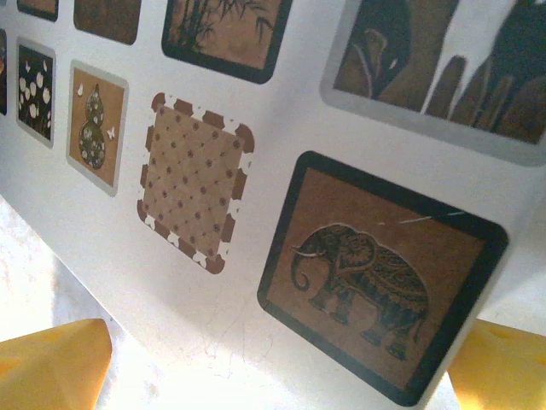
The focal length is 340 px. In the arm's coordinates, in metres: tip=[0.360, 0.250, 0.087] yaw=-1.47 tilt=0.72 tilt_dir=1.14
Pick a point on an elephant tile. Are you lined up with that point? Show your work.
Elephant tile: pixel (375, 273)
Spot straight below the gripper: (275, 335)
Error right in the picture ≈ 0.033 m
Error up in the picture ≈ 0.027 m
Picture right, in the arm's axes = (cos(yaw), sin(yaw)) = (cos(-1.47), sin(-1.47)) = (0.101, -0.995)
Picture up, in the arm's axes = (-sin(yaw), cos(yaw)) = (0.995, 0.101)
Move = error right × picture right + error up × picture up = 0.033 × (0.101, -0.995) + 0.027 × (0.995, 0.101) = (0.030, -0.030) m
New position = tip + move = (0.360, 0.250) + (0.030, -0.030) = (0.390, 0.220) m
Distance to move = √(0.030² + (-0.030)²) = 0.042 m
Lined up (within 0.02 m)? 0.042 ≥ 0.02, so no
